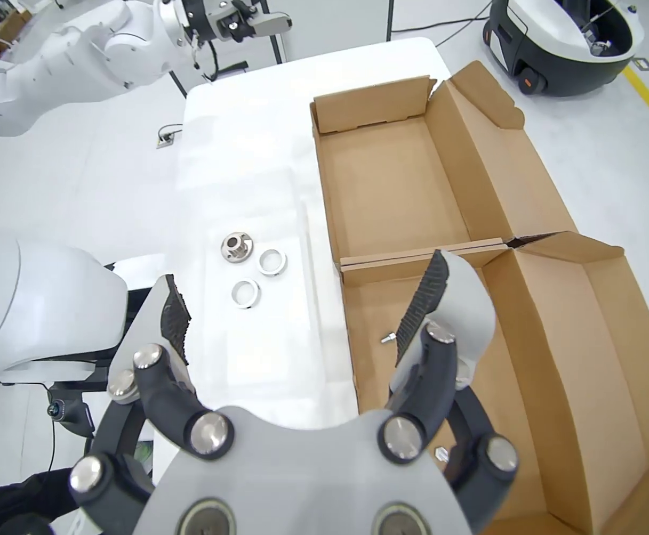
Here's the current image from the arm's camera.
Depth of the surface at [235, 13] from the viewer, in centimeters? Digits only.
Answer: 30.2
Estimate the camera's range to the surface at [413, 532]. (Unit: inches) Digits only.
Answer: 1.8
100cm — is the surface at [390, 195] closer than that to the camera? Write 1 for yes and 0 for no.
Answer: 1
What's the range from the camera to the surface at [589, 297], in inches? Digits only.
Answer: 14.4
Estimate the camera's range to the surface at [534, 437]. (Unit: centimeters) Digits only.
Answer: 30.0
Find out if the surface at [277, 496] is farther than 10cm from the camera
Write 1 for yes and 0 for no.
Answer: 0
